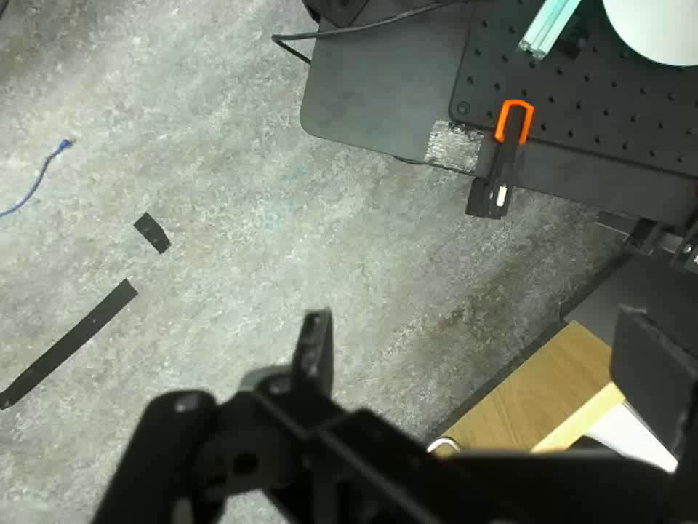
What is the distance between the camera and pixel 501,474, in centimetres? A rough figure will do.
9cm

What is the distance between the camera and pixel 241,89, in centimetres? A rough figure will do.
129cm

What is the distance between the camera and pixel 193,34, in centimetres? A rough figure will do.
129cm

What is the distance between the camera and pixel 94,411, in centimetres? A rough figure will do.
145cm

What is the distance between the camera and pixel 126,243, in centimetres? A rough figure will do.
137cm

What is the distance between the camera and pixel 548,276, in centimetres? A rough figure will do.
126cm

